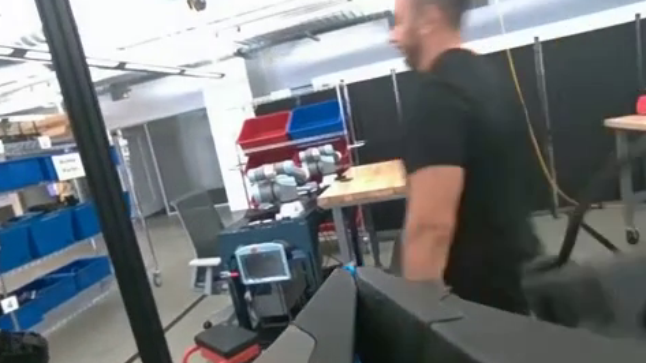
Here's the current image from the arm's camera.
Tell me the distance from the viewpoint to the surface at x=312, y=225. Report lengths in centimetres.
Roughly 263.5 cm from the viewpoint.
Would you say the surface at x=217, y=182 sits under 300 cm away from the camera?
No
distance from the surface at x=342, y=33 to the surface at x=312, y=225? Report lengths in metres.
Close to 3.274 m.
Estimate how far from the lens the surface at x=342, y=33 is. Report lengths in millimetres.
The camera is 5230 mm from the surface at x=342, y=33.
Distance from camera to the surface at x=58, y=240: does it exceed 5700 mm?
No
